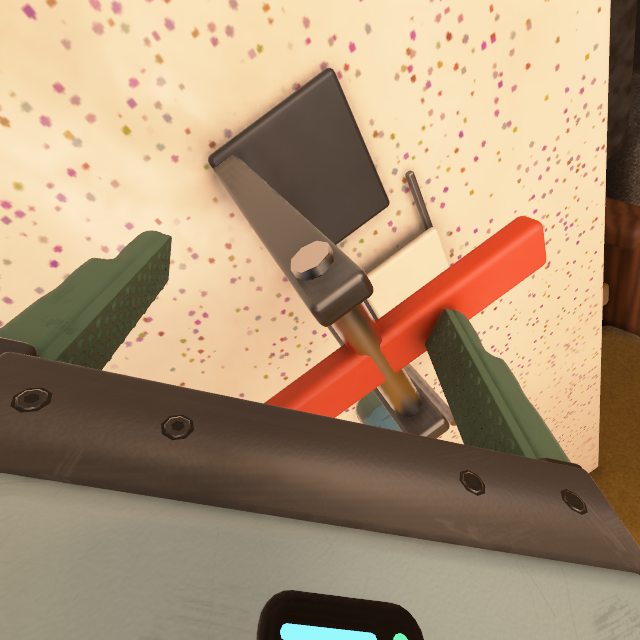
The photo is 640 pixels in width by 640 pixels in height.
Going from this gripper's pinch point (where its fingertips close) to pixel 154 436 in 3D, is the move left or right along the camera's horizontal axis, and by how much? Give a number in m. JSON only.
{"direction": "left", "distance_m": 0.020}

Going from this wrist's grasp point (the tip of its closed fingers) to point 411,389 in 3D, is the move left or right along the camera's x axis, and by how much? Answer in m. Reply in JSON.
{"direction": "right", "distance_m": 0.049}

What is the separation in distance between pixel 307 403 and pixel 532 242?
11.8 centimetres

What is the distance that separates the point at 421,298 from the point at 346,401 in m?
0.056

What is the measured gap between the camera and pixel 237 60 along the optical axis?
0.266 m

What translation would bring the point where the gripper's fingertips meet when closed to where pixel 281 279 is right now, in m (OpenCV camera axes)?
(-0.034, -0.030, 0.220)

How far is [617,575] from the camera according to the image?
58mm

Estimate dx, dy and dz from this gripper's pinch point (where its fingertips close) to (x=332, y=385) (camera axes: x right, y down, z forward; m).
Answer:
(0.010, 0.038, 0.006)

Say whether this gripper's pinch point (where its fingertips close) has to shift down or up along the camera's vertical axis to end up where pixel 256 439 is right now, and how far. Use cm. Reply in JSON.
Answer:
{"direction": "down", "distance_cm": 3.0}

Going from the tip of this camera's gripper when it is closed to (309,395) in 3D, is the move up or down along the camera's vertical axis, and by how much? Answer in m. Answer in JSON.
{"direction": "down", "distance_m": 0.042}

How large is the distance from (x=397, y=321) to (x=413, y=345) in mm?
15

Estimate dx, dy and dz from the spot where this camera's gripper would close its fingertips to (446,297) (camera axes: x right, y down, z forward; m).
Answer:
(0.057, 0.001, 0.004)

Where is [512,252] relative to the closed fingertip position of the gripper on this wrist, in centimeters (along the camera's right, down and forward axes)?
(8.5, -1.8, 0.4)

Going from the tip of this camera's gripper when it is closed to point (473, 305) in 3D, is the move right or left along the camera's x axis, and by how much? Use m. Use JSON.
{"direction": "right", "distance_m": 0.072}

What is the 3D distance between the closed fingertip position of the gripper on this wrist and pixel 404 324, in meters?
0.042

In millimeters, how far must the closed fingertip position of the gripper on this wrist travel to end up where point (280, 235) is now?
29

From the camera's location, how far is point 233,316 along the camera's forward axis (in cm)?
37.4

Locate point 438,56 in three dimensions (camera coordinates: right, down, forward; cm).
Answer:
(10.1, -22.4, 31.6)

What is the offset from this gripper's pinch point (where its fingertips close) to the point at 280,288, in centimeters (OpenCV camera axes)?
(-3.6, -2.2, 22.5)

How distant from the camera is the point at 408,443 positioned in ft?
0.223
